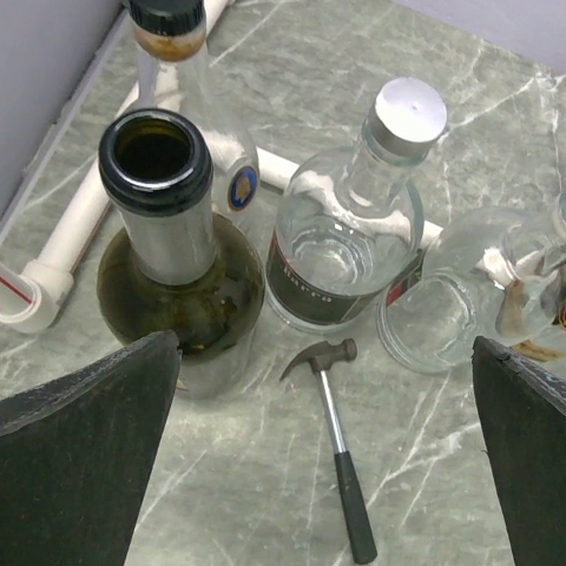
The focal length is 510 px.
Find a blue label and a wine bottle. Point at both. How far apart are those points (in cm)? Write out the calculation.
Blue label: pixel (244, 182), depth ~ 29.8 cm
Wine bottle: pixel (178, 276), depth ~ 17.9 cm
Gap in the image plane ~ 5.7 cm
Depth gap = 29.8 - 17.9 = 11.9 cm
Distance = sqrt(gap in the image plane**2 + depth gap**2) = sqrt(5.7**2 + 11.9**2) = 13.2 cm
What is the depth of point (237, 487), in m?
0.38
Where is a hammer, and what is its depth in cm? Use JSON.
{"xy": [320, 354], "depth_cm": 40.7}
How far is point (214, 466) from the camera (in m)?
0.38
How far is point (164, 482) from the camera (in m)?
0.37
